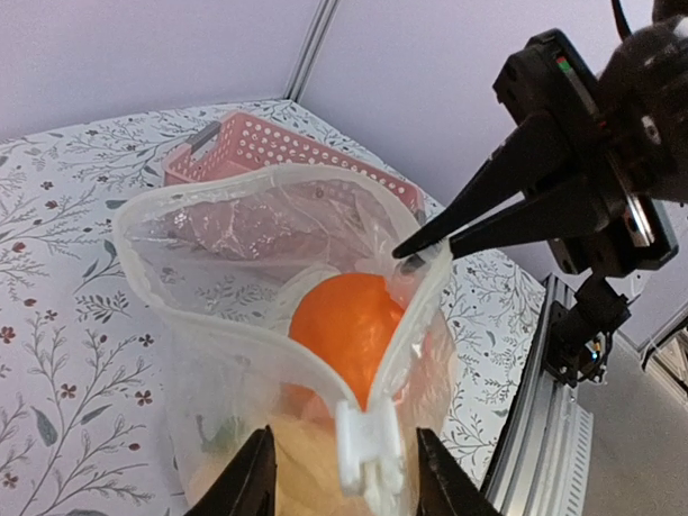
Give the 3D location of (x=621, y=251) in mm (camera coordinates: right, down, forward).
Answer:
(112, -2, 128)

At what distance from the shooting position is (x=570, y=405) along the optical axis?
446mm

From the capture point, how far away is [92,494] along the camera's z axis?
0.618 ft

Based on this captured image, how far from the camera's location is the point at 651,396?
0.55 meters

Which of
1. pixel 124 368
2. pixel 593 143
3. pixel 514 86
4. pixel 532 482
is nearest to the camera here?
pixel 593 143

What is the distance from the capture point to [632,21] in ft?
1.52

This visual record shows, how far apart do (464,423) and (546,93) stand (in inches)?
13.65

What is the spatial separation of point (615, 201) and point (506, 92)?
74mm

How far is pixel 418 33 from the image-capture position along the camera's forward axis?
0.69m

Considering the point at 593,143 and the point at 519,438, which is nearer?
the point at 593,143

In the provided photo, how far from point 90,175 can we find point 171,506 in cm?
39.2

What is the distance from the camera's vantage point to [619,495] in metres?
0.35

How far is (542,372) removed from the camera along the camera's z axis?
47.5 centimetres

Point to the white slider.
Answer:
[368,447]

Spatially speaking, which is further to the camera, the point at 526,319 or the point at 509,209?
the point at 526,319

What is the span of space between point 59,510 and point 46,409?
0.255 ft

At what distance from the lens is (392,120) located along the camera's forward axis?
798 millimetres

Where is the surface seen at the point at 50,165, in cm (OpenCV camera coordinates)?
(-37.7, -11.6, 38.2)
